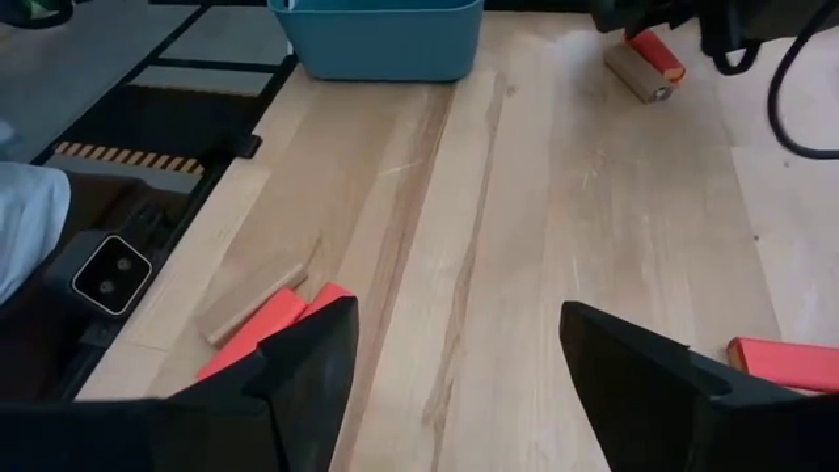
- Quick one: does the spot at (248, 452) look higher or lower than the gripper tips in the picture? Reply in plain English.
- The spot at (248, 452) is lower in the picture.
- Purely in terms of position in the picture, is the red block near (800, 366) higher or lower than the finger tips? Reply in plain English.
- In the picture, the red block near (800, 366) appears lower than the finger tips.
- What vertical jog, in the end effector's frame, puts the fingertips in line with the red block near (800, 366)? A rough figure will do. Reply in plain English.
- The up/down move of the end effector in its own frame that lines it up with the red block near (800, 366) is 9 centimetres down.
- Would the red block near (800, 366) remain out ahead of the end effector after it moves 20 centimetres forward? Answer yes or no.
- no
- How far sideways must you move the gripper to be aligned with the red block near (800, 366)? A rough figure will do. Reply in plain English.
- Compared with the fingertips, the red block near (800, 366) sits off to the side by 19 centimetres right.
